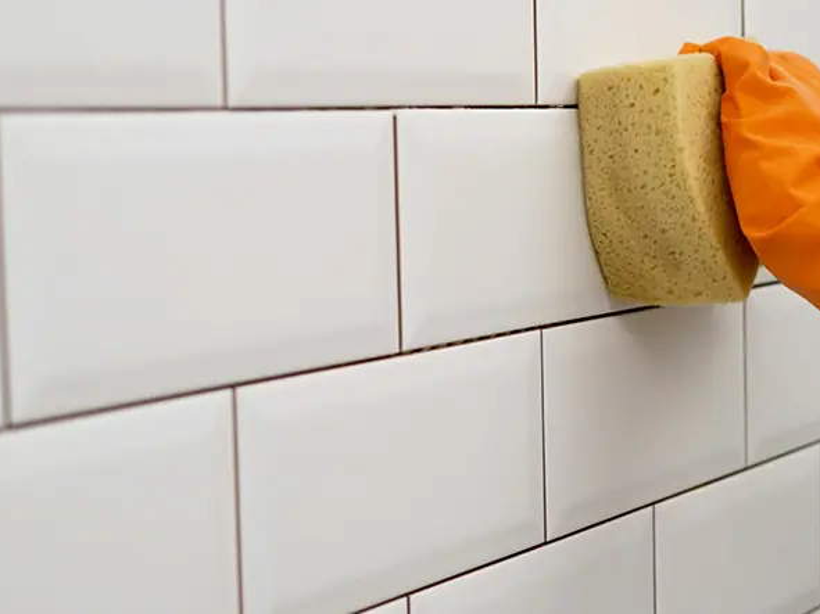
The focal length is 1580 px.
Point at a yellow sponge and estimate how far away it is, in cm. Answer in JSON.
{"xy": [659, 185], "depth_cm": 67.6}
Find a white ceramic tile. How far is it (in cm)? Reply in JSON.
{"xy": [193, 248], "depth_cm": 58.5}
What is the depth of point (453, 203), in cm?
66.6
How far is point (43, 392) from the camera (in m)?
0.551
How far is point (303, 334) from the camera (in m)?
0.619
